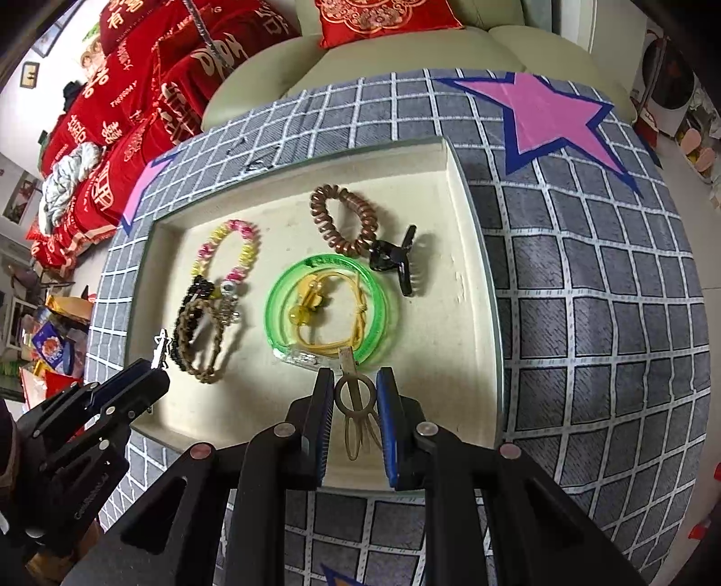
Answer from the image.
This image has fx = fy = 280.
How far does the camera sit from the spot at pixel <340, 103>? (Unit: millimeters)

244 millimeters

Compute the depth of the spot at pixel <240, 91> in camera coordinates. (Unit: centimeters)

45.9 centimeters

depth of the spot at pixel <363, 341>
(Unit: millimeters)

155 millimeters

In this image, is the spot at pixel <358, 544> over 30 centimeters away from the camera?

No

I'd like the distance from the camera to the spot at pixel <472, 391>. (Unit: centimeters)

14.2 centimeters

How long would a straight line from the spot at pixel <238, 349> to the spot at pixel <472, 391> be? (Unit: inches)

6.3 inches

